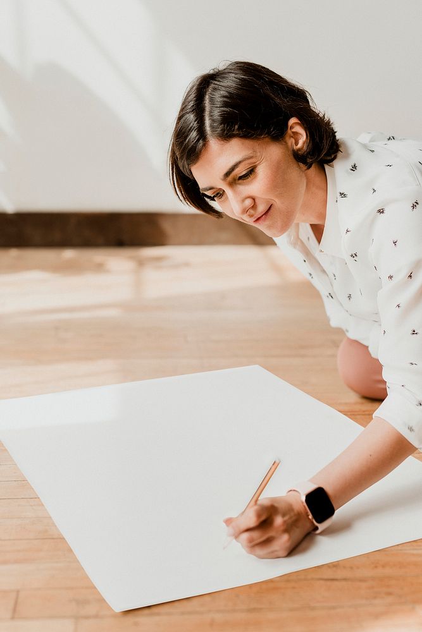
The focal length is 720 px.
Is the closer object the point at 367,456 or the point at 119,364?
the point at 367,456

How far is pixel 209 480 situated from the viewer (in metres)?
1.30

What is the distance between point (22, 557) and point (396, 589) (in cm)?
56

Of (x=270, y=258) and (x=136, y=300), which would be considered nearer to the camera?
(x=136, y=300)

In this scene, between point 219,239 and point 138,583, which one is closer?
point 138,583

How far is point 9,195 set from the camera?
11.0ft

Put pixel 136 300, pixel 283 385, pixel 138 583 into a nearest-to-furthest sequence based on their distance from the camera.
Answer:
pixel 138 583, pixel 283 385, pixel 136 300

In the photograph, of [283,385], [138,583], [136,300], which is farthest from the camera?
[136,300]

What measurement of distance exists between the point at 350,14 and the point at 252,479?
2551 millimetres

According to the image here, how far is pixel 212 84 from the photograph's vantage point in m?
1.22

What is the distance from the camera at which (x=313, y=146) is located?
1240 millimetres

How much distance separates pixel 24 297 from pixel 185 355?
81cm

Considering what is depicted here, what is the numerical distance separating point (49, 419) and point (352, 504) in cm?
67

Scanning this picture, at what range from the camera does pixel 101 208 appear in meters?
3.41

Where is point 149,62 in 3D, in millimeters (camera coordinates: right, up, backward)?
(-272, 1126, -3205)

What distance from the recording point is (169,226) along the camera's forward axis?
3.44 m

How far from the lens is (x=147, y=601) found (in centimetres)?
100

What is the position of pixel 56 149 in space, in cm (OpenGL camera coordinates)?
(-70, 76, -330)

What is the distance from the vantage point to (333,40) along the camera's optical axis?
322cm

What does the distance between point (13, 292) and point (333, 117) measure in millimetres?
1682

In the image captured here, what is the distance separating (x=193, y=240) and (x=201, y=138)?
228 centimetres

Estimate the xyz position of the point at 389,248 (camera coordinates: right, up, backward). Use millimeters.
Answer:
(282, 108, -1144)

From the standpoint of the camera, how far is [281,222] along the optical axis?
1.26 m
